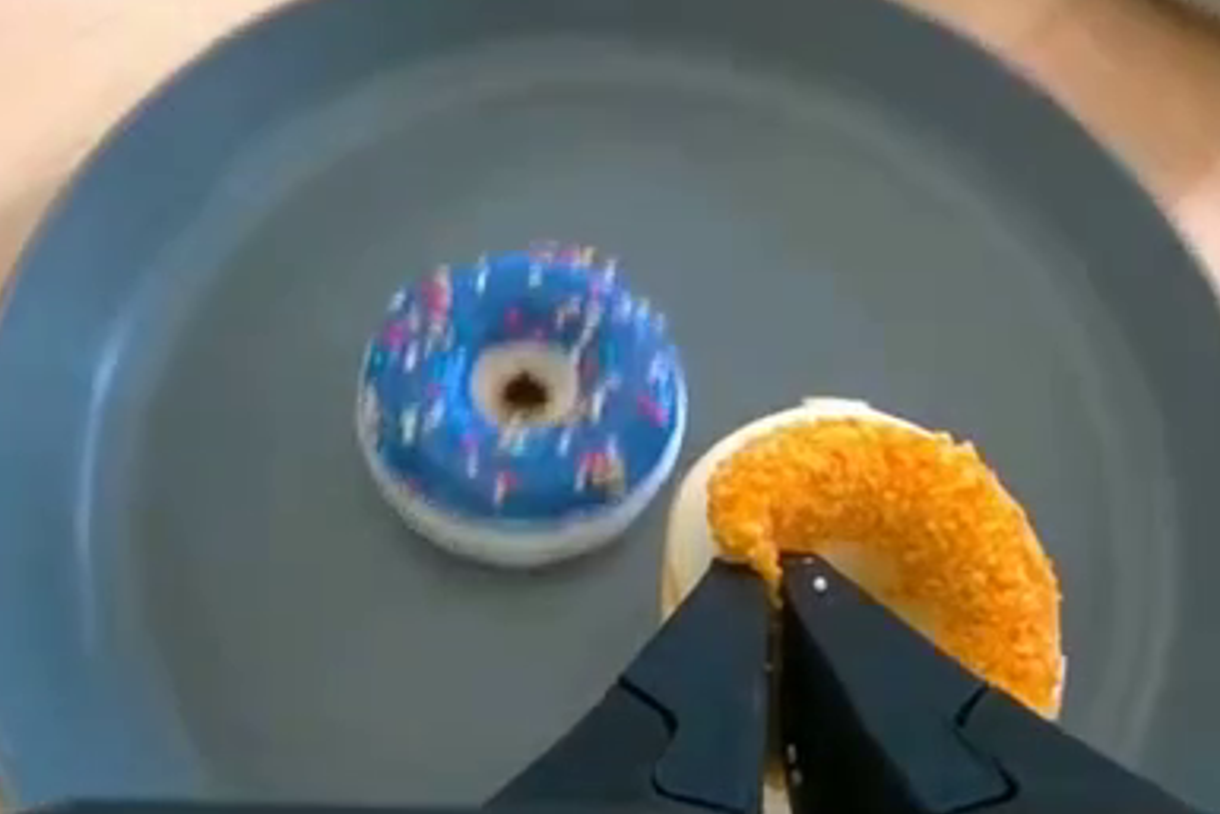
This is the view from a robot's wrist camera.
Q: If someone slid the grey plate located at <654, 99> over to the sprinkled donut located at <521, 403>, would it travel up or down in the frame?
A: Down
Q: For grasp planning: is the width of the sprinkled donut less than 0.038 metres? (Y/N)
A: N
